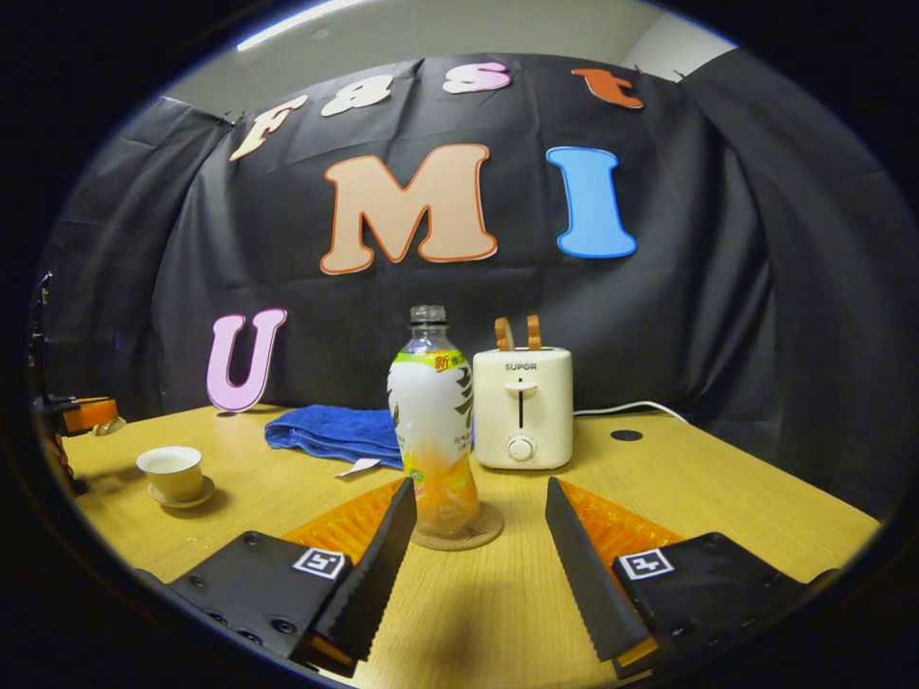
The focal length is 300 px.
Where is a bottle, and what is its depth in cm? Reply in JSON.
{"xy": [430, 390], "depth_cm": 19.3}
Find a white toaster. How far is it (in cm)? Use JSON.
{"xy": [523, 376], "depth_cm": 34.7}
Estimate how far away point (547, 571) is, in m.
0.162
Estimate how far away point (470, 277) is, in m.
0.564
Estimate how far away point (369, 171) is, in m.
0.509
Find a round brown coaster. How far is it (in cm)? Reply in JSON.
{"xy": [484, 529], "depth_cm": 22.2}
